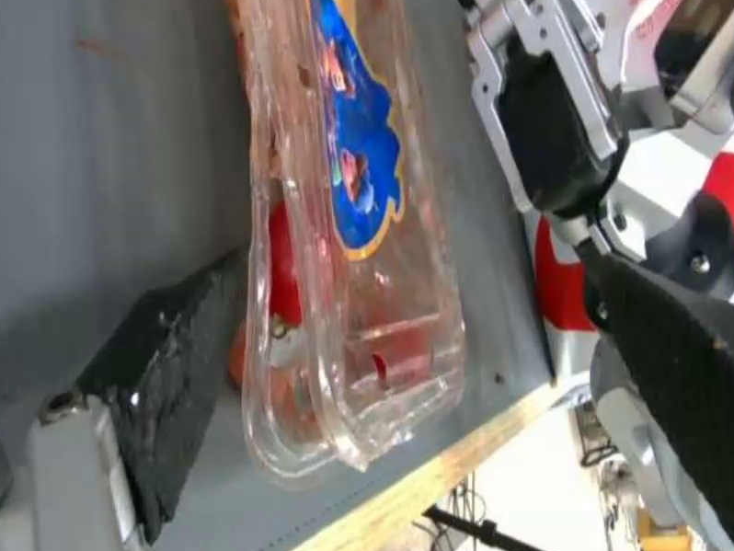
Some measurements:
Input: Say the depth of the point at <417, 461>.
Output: 20.1 cm
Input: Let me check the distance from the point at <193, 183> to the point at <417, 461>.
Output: 13.0 cm
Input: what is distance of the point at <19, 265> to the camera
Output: 9.5 cm
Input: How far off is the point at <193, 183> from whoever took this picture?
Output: 13.2 cm
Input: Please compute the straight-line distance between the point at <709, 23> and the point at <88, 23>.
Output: 18.0 cm
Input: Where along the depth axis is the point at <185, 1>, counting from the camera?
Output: 14.3 cm
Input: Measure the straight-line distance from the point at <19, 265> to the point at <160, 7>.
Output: 7.2 cm
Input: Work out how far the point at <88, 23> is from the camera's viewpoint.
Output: 11.6 cm
